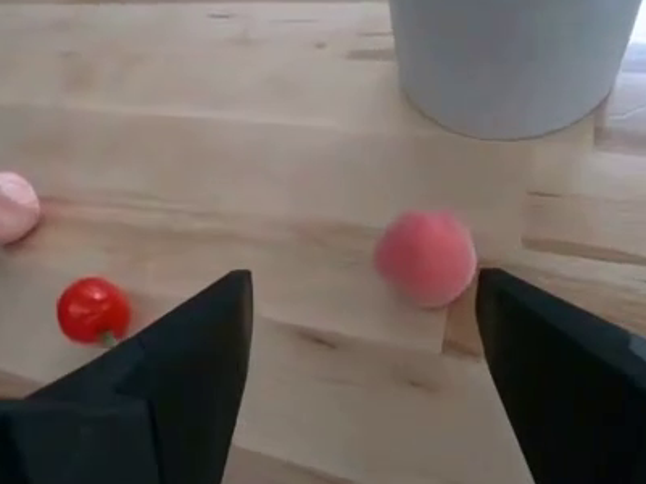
Input: Would turning the camera right swing it toward or away from the white pot near (524, 21)?
Output: Toward
Input: For the white pot near (524, 21) to come late in a sideways sweep across the picture, which side should the sweep start on, left or right?
Output: Left
